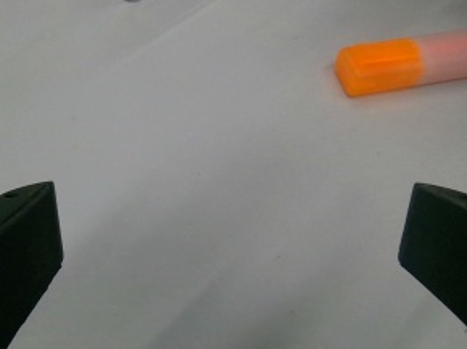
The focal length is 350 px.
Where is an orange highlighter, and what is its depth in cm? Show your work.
Location: (405, 63)
Opposite edges: (438, 34), (446, 80)
Span in the image = sqrt((446 - 438)**2 + (80 - 34)**2) = 47 px
Real span ~ 2.5 cm
Depth = focal length * real span / span in the image = 350 * 2.5 / 47 = 18.6 cm
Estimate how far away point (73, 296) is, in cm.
14.4
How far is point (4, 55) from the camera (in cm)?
22.5
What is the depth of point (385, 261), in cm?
14.0
